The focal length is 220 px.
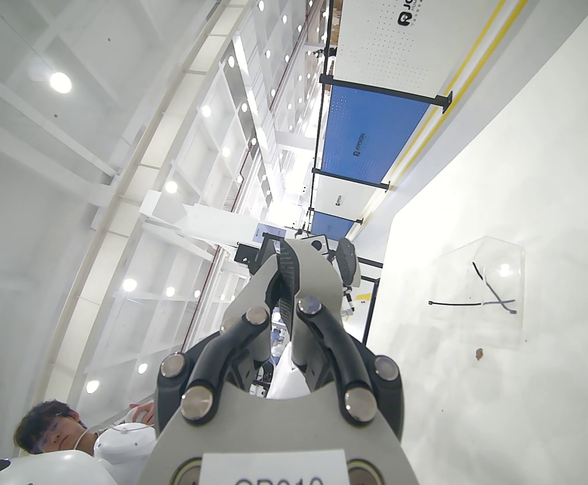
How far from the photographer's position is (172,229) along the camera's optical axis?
2.736m

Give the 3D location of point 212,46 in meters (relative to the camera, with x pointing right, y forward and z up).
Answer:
(-1.084, 2.886, 2.611)

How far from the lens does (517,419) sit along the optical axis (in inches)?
6.83

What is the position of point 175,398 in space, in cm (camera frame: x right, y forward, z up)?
(-3.3, 6.2, -4.6)

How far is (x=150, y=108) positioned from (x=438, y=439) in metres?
3.620

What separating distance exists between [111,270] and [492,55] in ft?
11.412

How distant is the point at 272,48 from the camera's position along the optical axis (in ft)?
13.243

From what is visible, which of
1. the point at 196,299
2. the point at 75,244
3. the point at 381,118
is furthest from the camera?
the point at 196,299

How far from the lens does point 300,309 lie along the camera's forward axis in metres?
0.082

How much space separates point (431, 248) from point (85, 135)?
3102 millimetres

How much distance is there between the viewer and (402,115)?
1.823 m

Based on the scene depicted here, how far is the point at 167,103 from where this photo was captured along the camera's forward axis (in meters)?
2.699

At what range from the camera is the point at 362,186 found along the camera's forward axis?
9.620 ft

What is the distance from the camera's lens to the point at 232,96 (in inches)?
142.56

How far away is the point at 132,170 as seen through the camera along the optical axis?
2.462 meters

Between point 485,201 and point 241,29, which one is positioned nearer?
point 485,201

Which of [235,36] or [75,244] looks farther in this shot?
[235,36]

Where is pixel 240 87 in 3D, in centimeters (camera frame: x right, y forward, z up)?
(-87.5, 372.5, 257.3)

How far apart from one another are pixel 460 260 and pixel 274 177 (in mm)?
4875

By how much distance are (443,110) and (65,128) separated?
3.325 metres

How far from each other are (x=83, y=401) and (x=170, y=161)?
3.122 m

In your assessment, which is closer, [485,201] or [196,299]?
[485,201]

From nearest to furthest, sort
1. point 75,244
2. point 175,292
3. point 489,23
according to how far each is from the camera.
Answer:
1. point 489,23
2. point 75,244
3. point 175,292
